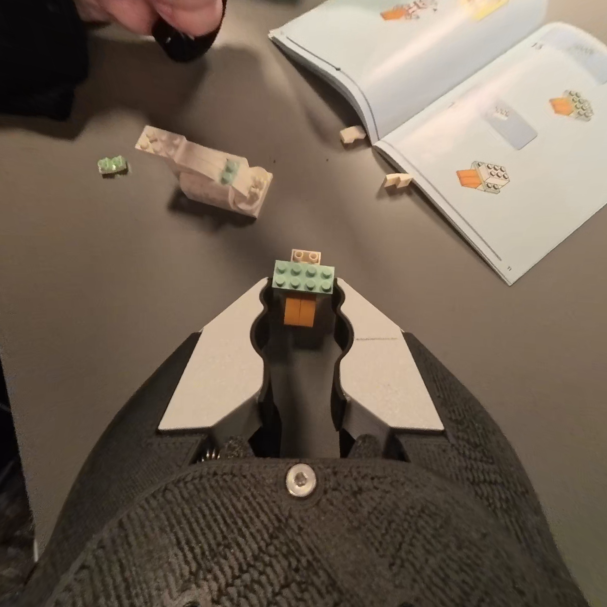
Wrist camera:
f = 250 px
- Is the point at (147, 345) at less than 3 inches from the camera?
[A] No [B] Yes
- A
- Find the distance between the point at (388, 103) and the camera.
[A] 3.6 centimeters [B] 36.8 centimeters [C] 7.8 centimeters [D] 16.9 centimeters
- D
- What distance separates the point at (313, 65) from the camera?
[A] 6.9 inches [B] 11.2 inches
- A
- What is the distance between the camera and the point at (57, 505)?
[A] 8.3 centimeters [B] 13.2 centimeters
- B
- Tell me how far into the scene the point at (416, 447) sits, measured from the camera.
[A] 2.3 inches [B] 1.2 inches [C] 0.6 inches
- A
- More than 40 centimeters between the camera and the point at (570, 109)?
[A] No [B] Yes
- A
